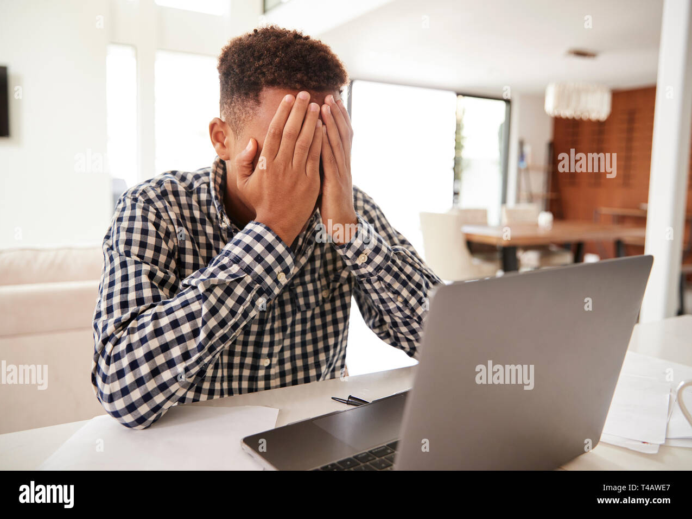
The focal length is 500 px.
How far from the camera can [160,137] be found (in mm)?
4562

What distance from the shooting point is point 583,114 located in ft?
16.9

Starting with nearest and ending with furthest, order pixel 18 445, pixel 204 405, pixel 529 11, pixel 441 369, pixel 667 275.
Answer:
pixel 441 369
pixel 18 445
pixel 204 405
pixel 667 275
pixel 529 11

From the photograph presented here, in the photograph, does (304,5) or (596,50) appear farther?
(596,50)

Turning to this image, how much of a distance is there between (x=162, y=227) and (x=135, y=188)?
0.12 meters

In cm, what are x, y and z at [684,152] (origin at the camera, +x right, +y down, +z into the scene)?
(152, -48, 224)

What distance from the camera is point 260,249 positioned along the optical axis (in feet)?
2.62

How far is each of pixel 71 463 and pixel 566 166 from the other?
8066 millimetres

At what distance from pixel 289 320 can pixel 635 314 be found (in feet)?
2.05

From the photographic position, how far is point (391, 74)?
6.10 metres

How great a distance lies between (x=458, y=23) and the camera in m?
4.12

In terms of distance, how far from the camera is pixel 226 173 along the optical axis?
3.37 feet

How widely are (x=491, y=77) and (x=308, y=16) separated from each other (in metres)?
2.99

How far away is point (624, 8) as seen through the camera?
3730mm

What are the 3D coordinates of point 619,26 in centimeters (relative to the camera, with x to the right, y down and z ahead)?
(227, -193, 415)

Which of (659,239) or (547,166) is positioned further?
(547,166)

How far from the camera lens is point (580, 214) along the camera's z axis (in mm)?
7733

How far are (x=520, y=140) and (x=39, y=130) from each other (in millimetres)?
6131

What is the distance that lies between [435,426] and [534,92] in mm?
7654

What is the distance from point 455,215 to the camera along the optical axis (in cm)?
415

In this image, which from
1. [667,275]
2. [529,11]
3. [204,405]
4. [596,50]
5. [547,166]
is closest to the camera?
[204,405]

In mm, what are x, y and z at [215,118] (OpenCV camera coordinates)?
(-252, -271, 959)
